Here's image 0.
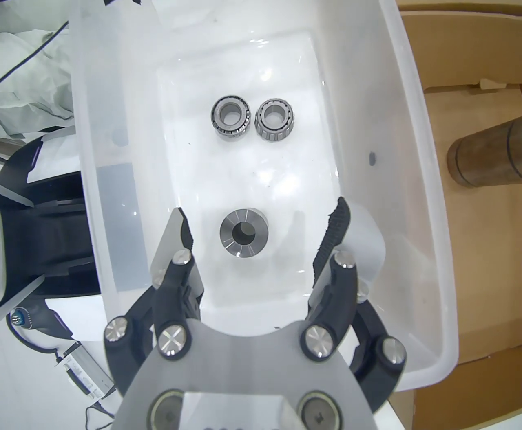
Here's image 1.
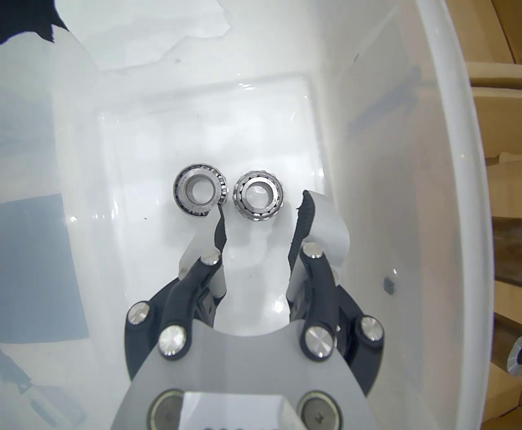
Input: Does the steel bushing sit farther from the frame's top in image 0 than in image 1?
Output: no
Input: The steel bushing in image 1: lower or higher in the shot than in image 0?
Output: lower
